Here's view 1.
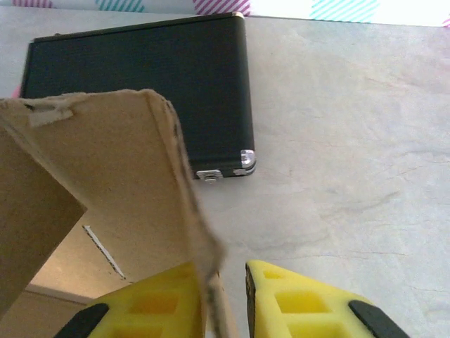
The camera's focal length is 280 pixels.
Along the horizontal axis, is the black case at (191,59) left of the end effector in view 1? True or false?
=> True.
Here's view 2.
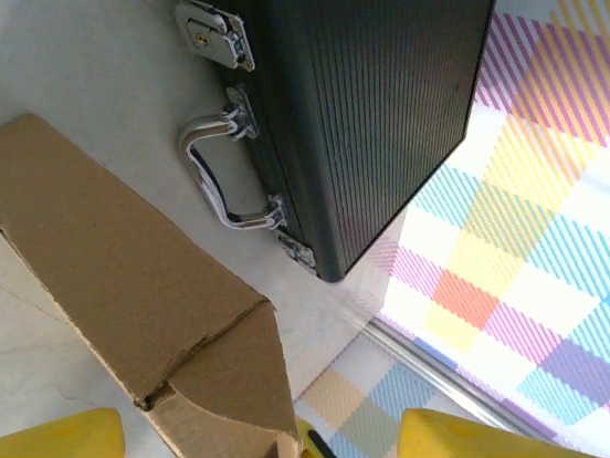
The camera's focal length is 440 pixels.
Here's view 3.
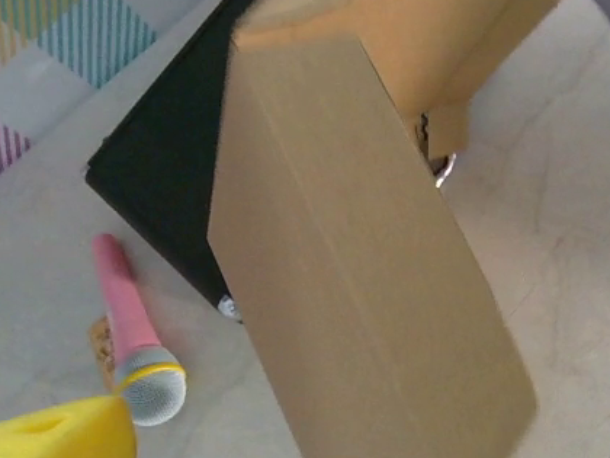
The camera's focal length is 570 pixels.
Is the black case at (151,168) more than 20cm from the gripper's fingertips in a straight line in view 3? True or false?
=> True.
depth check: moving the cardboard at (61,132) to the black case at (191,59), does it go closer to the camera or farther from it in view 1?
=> Farther.
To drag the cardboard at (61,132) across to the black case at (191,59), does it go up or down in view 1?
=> Up.
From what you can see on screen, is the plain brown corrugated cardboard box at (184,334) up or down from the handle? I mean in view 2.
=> Down.
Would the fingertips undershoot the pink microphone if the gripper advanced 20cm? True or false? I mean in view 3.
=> True.
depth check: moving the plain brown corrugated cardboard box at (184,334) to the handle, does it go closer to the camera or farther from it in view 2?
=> Farther.
